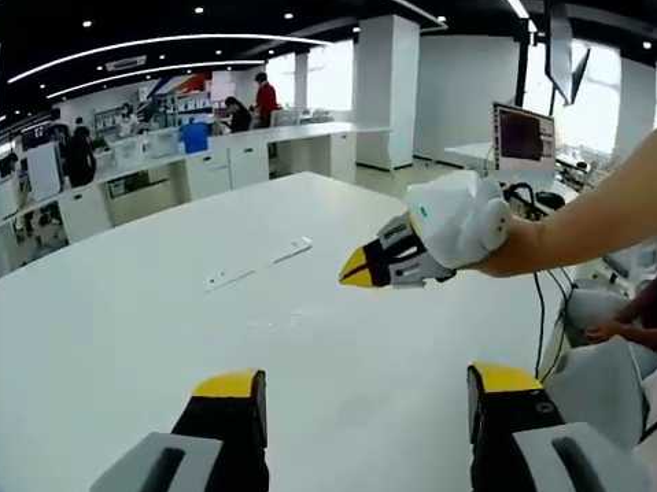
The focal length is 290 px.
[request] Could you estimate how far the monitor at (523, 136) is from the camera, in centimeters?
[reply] Around 74.7 centimeters
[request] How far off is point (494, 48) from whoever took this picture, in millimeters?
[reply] Around 3397 millimeters
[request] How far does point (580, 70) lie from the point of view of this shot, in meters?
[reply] Around 0.900 meters
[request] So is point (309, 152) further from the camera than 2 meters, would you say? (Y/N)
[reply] Y
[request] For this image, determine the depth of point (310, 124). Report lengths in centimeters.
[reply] Around 433.0 centimeters
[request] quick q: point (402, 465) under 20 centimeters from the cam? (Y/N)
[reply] N
